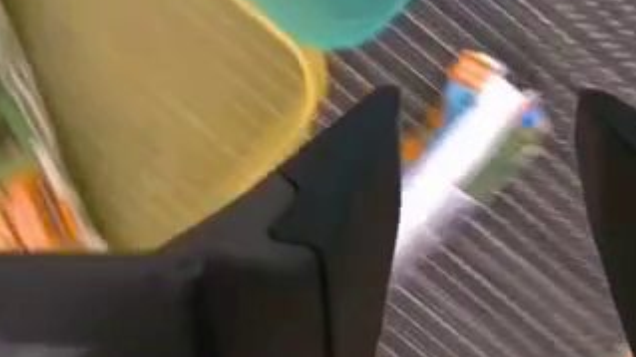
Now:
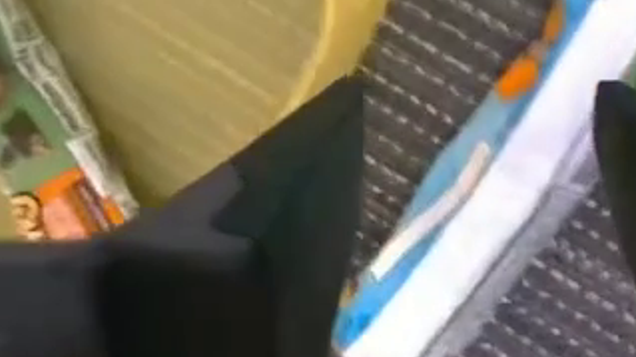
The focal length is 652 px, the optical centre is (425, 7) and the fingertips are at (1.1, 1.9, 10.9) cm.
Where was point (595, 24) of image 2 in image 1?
[467, 124]
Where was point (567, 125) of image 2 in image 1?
[439, 191]
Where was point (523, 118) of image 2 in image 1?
[412, 181]
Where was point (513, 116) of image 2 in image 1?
[407, 177]
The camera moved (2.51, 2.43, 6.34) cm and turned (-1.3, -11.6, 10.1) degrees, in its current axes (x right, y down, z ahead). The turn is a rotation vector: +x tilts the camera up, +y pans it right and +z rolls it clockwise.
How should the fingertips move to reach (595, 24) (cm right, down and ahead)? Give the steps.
Same point in image 1: (467, 124)
Lens distortion: small
Without the rotation = (467, 124) rotated by (1.3, 11.6, -10.1) degrees = (622, 92)
Disparity in y = 92 - 24 = 68 px
Pixels from centre = 92 - 7 = 85 px
Depth = (focal length × move down - pixels from centre × move ahead) / disparity = (652 × 2.43 - 85 × 6.34) / 68 = (1584.36 - 538.9) / 68 = 1045.46 / 68 = 15.4 cm
Right of the camera = (x - centre x) × depth / focal length = (595 - 425) × 15.4 / 652 = 4.0 cm
Down from the camera = (y - centre y) × depth / focal length = (24 - 7) × 15.4 / 652 = 0.4 cm
From the fingertips = (right, down, depth) - fingertips = (4.0, 0.4, 15.4) - (1.1, 1.9, 10.9) = (2.9, -1.5, 4.5) cm
Between the fingers? no
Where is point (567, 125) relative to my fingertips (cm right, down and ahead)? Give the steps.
Same point in image 1: (439, 191)
Lens distortion: small
Without the rotation = (439, 191) rotated by (1.3, 11.6, -10.1) degrees = (604, 163)
Disparity in y = 163 - 125 = 38 px
Pixels from centre = 163 - 7 = 156 px
Depth = (focal length × move down - pixels from centre × move ahead) / disparity = (652 × 2.43 - 156 × 6.34) / 38 = (1584.36 - 989.04) / 38 = 595.32 / 38 = 15.7 cm
Right of the camera = (x - centre x) × depth / focal length = (567 - 425) × 15.7 / 652 = 3.4 cm
Down from the camera = (y - centre y) × depth / focal length = (125 - 7) × 15.7 / 652 = 2.8 cm
From the fingertips = (right, down, depth) - fingertips = (3.4, 2.8, 15.7) - (1.1, 1.9, 10.9) = (2.3, 0.9, 4.8) cm
Between the fingers? no
